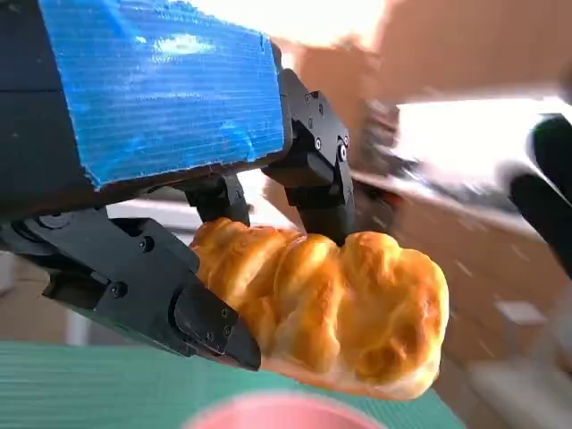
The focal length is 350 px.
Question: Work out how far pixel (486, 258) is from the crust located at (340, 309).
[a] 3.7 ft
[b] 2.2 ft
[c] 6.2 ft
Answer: c

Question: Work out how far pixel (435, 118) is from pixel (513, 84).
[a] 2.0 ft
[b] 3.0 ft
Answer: a

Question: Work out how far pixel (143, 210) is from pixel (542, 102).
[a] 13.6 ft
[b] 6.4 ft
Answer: b

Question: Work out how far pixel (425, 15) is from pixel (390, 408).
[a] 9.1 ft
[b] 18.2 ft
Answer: a

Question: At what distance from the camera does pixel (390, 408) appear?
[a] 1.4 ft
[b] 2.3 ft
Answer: a

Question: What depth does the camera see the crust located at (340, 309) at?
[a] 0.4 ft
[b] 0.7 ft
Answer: a

